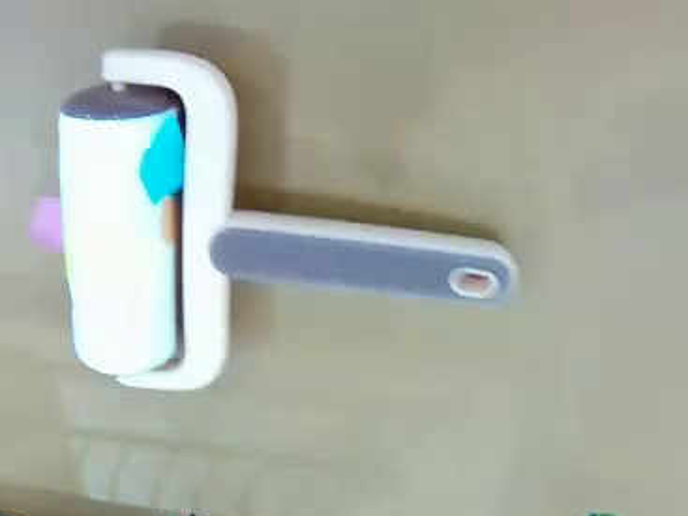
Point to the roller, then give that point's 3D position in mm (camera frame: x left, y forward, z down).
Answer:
[149, 237], at (67, 229, -8)

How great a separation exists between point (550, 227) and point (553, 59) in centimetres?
6.6

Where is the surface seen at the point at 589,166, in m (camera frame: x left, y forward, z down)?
(-0.090, 0.240, -0.036)

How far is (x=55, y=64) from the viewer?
0.815 feet

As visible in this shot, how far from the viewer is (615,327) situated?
27.1cm

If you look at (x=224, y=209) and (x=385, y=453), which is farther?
(x=385, y=453)

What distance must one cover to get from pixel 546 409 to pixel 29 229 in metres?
0.25

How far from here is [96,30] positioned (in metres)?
0.24

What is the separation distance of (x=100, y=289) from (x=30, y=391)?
5.55 inches

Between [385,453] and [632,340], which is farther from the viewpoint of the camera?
[385,453]

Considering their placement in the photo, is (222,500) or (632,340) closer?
(632,340)

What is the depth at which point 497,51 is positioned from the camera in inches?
8.92

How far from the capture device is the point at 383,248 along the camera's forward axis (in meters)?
0.23

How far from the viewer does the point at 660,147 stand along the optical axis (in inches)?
9.13

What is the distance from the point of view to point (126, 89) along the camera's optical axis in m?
0.23

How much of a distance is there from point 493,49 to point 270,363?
16.5 cm

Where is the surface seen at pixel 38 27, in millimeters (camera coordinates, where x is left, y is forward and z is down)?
(122, 242, -93)

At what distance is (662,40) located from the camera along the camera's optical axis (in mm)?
213
